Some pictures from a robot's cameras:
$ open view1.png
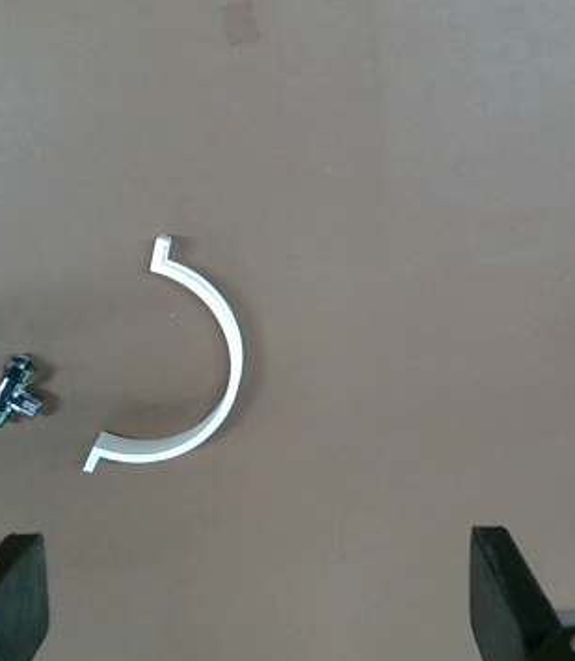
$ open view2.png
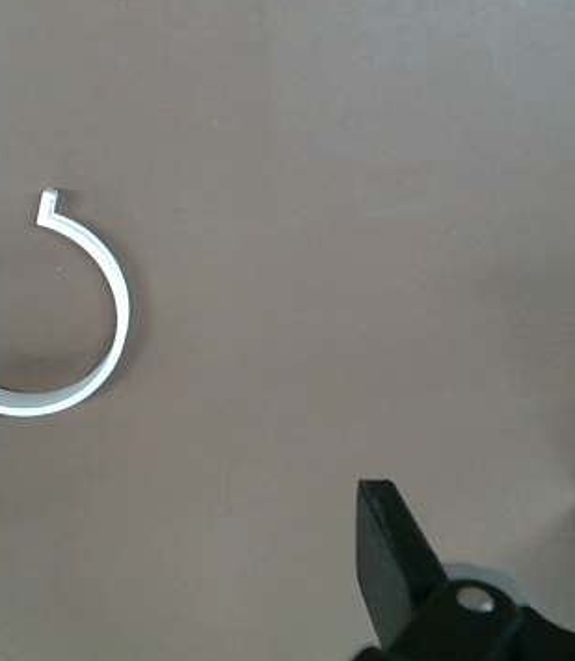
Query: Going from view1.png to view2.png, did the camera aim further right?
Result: Yes.
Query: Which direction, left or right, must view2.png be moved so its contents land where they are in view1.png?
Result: Right.
